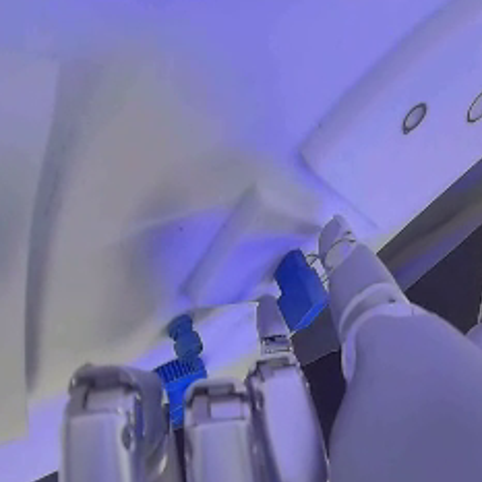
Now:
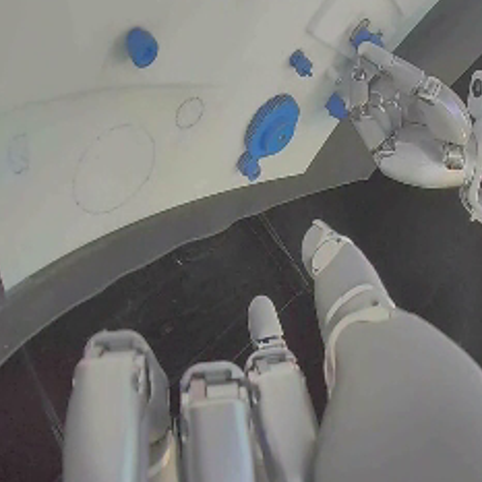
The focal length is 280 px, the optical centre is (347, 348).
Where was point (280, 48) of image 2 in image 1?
[138, 328]
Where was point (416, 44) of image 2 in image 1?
[400, 245]
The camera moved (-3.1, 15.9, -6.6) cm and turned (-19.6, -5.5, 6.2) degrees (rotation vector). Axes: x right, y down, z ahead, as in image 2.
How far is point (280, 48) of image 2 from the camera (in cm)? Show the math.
In image 1: (138, 328)
Lens distortion: too large to triangulate
Depth ≈ 17.1 cm
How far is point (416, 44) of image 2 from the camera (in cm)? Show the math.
In image 1: (400, 245)
Lens distortion: too large to triangulate
Depth ≈ 29.6 cm
